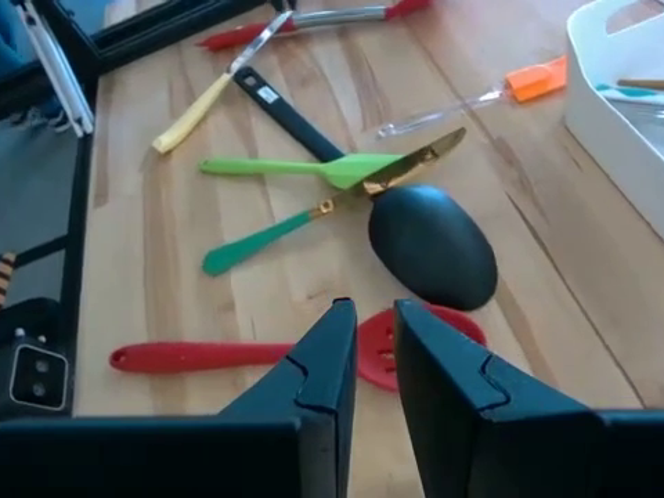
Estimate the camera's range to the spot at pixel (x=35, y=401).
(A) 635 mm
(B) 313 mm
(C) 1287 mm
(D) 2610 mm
(B) 313 mm
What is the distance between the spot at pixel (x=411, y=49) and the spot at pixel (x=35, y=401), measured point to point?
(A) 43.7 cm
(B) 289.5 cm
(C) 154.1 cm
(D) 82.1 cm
(A) 43.7 cm
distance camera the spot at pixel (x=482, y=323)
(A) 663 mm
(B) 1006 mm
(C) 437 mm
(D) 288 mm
(D) 288 mm
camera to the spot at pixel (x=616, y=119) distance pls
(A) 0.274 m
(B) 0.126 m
(A) 0.274 m
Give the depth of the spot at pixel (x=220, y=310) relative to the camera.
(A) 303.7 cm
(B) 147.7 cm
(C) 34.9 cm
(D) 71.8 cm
(C) 34.9 cm
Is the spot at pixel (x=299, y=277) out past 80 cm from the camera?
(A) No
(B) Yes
(A) No
